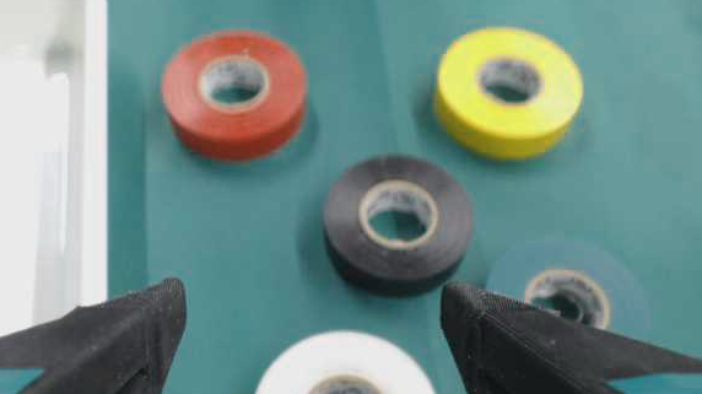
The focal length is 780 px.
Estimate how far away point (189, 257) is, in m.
0.374
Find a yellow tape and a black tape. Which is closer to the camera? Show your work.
Yellow tape: at (509, 86), depth ≈ 43.0 cm
Black tape: at (416, 269), depth ≈ 35.1 cm
Depths: 35.1 < 43.0
Closer to the camera: black tape
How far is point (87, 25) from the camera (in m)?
0.388
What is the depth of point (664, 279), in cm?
36.9
